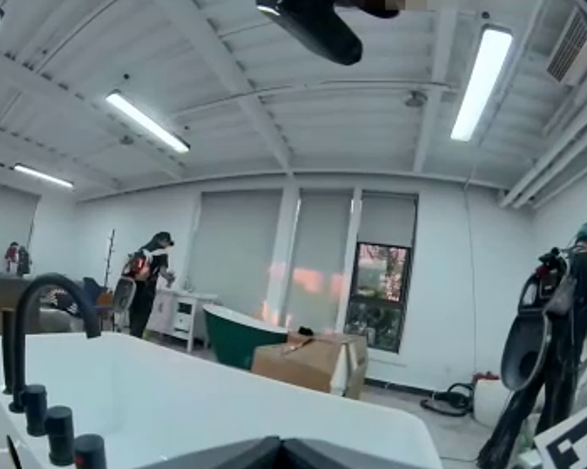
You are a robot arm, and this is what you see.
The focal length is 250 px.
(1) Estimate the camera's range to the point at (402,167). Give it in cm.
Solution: around 319 centimeters
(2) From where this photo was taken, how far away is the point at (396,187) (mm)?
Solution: around 3406 millimeters
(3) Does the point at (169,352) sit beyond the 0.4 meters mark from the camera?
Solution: yes
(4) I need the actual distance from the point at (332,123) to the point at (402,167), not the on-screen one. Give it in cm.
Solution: around 103 centimeters
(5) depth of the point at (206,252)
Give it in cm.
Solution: around 403 centimeters
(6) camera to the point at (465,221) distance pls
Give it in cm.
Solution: around 302 centimeters
